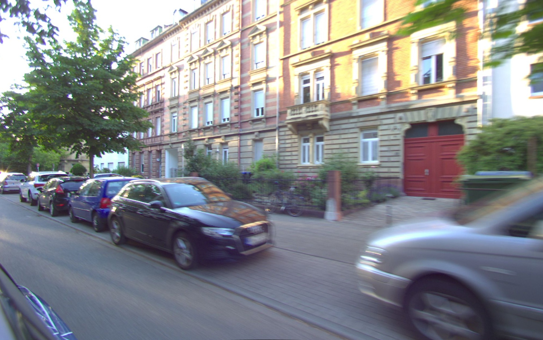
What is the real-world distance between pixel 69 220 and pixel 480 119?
1596 cm

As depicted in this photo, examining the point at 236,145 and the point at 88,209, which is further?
the point at 236,145

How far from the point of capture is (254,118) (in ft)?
68.8

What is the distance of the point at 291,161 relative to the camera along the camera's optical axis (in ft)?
60.2

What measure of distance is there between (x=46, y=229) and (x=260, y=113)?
49.1ft

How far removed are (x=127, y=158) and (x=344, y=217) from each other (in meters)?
32.7

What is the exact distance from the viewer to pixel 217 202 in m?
5.38

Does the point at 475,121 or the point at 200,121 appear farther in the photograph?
the point at 200,121

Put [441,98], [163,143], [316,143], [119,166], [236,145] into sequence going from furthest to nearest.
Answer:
[119,166]
[163,143]
[236,145]
[316,143]
[441,98]

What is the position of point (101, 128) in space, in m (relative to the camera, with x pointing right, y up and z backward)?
(-7.74, 1.84, -13.17)

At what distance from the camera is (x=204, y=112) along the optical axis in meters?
24.7

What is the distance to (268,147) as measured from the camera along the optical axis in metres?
19.7

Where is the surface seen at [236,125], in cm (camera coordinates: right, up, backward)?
(-234, 329, -2177)

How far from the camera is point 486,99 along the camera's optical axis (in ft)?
38.6

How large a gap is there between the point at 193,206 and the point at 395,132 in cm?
1147

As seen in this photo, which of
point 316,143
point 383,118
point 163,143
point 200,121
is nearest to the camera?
point 383,118

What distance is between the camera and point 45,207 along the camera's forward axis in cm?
1137

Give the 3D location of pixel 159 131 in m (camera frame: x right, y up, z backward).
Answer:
(-11.57, 3.91, -30.32)

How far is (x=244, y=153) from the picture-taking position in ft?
69.6

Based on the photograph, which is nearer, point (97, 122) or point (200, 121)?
point (97, 122)

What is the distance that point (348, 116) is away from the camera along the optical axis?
1568 centimetres

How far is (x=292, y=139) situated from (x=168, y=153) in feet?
54.2

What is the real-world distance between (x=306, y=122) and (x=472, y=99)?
26.7ft
